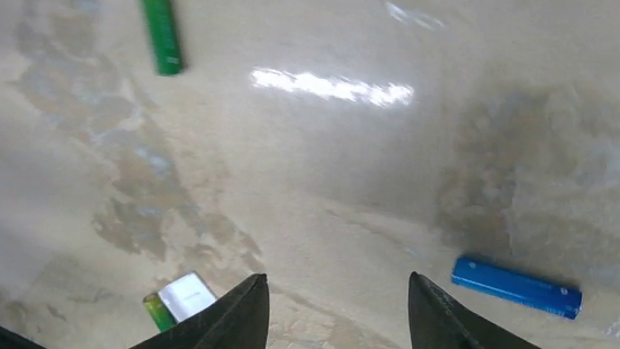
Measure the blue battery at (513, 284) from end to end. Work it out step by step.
True span ≈ 4.4 cm
Opposite edges: (453, 267), (580, 305)
Apparent span = √((580 - 453)² + (305 - 267)²) = 133 px
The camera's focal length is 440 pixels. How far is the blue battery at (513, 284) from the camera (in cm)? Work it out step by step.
Depth = focal length · true span / apparent span = 440 · 4.4 / 133 = 14.6 cm
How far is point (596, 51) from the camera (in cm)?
11.4
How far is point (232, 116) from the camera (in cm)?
17.8
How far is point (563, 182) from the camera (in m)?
0.135
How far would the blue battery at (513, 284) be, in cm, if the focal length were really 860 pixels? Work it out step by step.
Depth = focal length · true span / apparent span = 860 · 4.4 / 133 = 28.5 cm
